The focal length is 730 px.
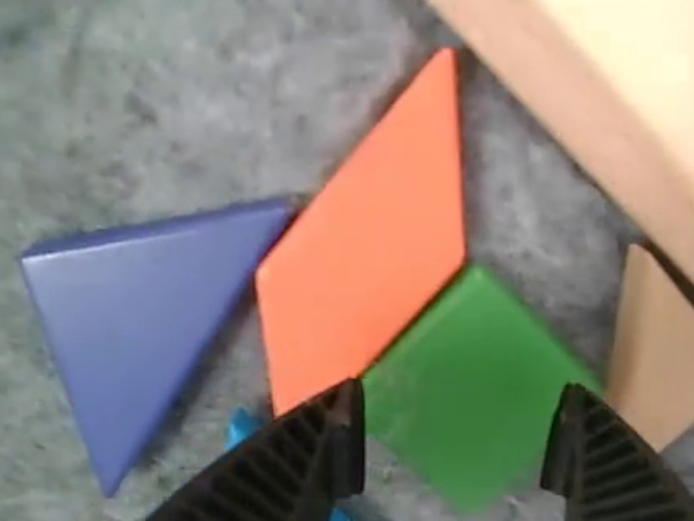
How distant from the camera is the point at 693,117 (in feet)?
0.396

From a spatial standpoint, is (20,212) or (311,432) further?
(20,212)

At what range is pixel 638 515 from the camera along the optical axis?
0.293 ft

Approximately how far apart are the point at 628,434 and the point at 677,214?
41 mm

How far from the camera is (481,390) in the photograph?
0.132 m

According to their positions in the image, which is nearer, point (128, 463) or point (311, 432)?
point (311, 432)

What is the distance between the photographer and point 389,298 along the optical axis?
12.6 cm

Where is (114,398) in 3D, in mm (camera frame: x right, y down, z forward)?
(-41, 24, 132)

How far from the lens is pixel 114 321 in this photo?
0.425 ft

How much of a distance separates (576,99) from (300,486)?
73mm

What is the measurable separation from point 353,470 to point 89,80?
0.253 feet

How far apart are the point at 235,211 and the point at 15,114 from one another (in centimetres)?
4.0

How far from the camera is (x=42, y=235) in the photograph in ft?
0.443

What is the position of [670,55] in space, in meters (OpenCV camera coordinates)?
(0.053, -0.034, 0.118)

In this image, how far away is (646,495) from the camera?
9.2 cm

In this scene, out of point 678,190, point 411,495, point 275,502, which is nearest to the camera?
point 275,502

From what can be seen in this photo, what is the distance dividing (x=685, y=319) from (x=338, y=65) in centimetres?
7.4

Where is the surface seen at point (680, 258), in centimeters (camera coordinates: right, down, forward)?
(5.8, 0.0, 12.4)

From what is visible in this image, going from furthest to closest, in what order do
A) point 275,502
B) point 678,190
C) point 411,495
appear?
point 411,495 > point 678,190 > point 275,502

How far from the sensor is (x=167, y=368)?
0.129m

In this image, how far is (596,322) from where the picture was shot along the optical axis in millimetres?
135

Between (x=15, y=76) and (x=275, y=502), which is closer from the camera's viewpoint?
(x=275, y=502)
